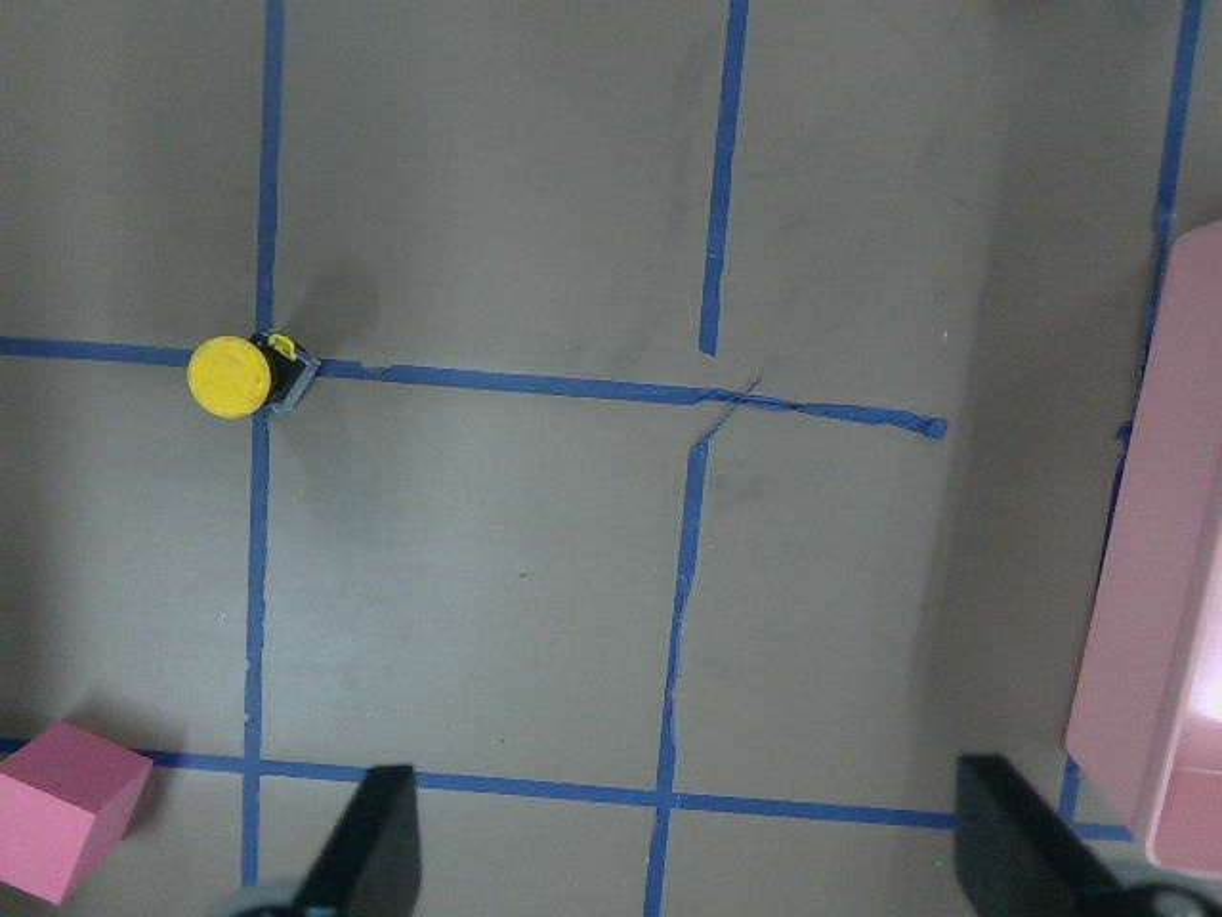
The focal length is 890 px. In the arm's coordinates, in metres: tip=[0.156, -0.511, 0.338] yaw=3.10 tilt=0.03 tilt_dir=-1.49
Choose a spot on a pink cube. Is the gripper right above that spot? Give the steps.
Pink cube: at (69, 788)
Where the gripper would land: (644, 518)
Offset right in the picture ≈ -0.308 m
Offset up in the picture ≈ -0.133 m
Picture right, in the arm's axes = (cos(yaw), sin(yaw)) = (cos(3.10), sin(3.10)) = (-0.999, 0.042)
Picture up, in the arm's axes = (-sin(yaw), cos(yaw)) = (-0.042, -0.999)
Move = offset right * picture right + offset up * picture up = -0.308 * (-0.999, 0.042) + (-0.133) * (-0.042, -0.999) = (0.313, 0.120) m
New position = tip + move = (0.156, -0.511) + (0.313, 0.120) = (0.469, -0.391) m
Length of the move = sqrt(0.313^2 + 0.120^2) = 0.335 m
Lined up (within 0.02 m)? 0.335 >= 0.02, so no
